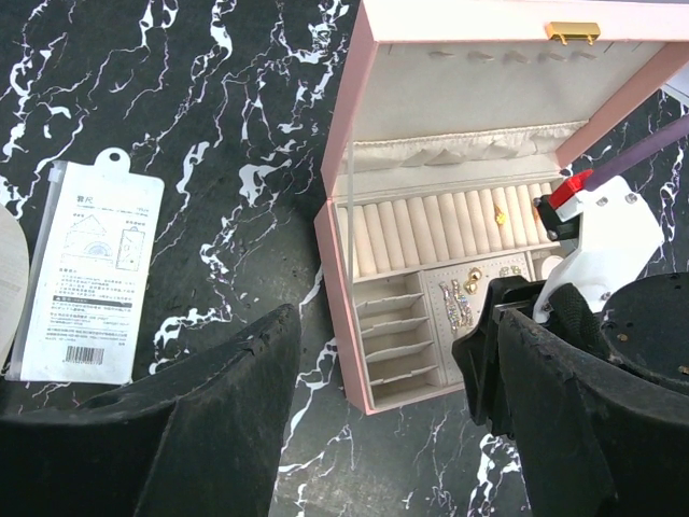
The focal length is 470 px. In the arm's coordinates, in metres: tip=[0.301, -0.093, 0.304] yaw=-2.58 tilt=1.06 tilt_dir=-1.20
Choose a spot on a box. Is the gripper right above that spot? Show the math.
Box: at (329, 270)
Spot straight below the gripper: (296, 326)
Offset right in the picture ≈ 0.022 m
Offset up in the picture ≈ 0.048 m
Picture right, in the arm's axes = (cos(yaw), sin(yaw)) = (cos(-2.58), sin(-2.58)) = (-0.846, -0.533)
Picture up, in the arm's axes = (-sin(yaw), cos(yaw)) = (0.533, -0.846)
Move = offset right × picture right + offset up × picture up = 0.022 × (-0.846, -0.533) + 0.048 × (0.533, -0.846) = (0.007, -0.052) m
Target = tip + move = (0.301, -0.093) + (0.007, -0.052) = (0.308, -0.145) m
Distance to move = √(0.007² + (-0.052)²) = 0.052 m
Lined up (within 0.02 m)? 0.052 ≥ 0.02, so no
